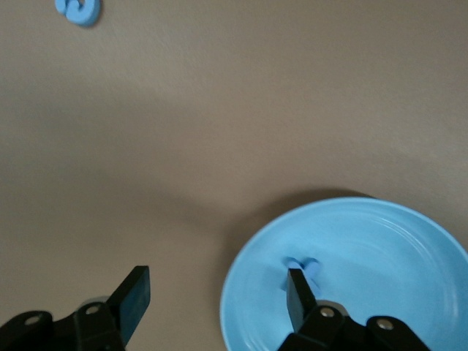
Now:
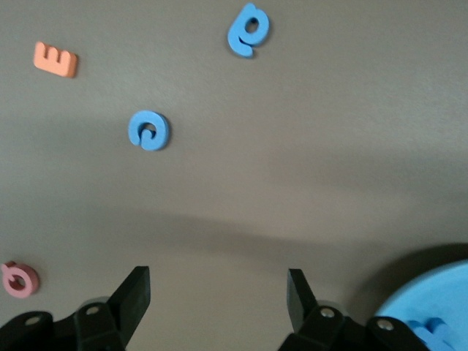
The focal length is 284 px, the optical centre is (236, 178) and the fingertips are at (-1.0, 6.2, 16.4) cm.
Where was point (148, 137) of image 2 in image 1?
[75, 7]
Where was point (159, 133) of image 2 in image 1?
[87, 6]
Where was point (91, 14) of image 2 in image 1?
out of view
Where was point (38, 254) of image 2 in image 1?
out of view
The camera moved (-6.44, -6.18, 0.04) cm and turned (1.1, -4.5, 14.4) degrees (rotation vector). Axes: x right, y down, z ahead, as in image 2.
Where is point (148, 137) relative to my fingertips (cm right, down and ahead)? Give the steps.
Same point in image 1: (75, 7)
Lens distortion: small
Corrected for the turn = (75, 7) rotated by (-1.1, 4.5, -14.4) degrees = (70, 62)
Parallax in x = 70 - 148 = -78 px
Pixels from centre = 70 - 236 = -166 px
Depth = (focal length · move right - pixels from centre · move ahead) / parallax = (284 · (-6.44) - (-166) · 0.04) / (-78) = (-1828.96 - (-6.64)) / (-78) = -1822.32 / (-78) = 23.4 cm
Right of the camera = (x - centre x) · depth / focal length = (148 - 236) · 23.4 / 284 = -7.3 cm
Down from the camera = (y - centre y) · depth / focal length = (137 - 178) · 23.4 / 284 = -3.4 cm
Offset = (right, down, depth) - fingertips = (-7.3, -3.4, 23.4) - (-1.0, 6.2, 16.4) = (-6.3, -9.6, 7.0) cm
Would the fingertips close on that exact spot? no
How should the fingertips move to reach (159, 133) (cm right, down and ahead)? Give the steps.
Same point in image 1: (87, 6)
Lens distortion: small
Corrected for the turn = (87, 6) rotated by (-1.1, 4.5, -14.4) degrees = (81, 58)
Parallax in x = 81 - 159 = -78 px
Pixels from centre = 81 - 236 = -155 px
Depth = (focal length · move right - pixels from centre · move ahead) / parallax = (284 · (-6.44) - (-155) · 0.04) / (-78) = (-1828.96 - (-6.2)) / (-78) = -1822.76 / (-78) = 23.4 cm
Right of the camera = (x - centre x) · depth / focal length = (159 - 236) · 23.4 / 284 = -6.3 cm
Down from the camera = (y - centre y) · depth / focal length = (133 - 178) · 23.4 / 284 = -3.7 cm
Offset = (right, down, depth) - fingertips = (-6.3, -3.7, 23.4) - (-1.0, 6.2, 16.4) = (-5.3, -9.9, 7.0) cm
Would the fingertips close on that exact spot? no
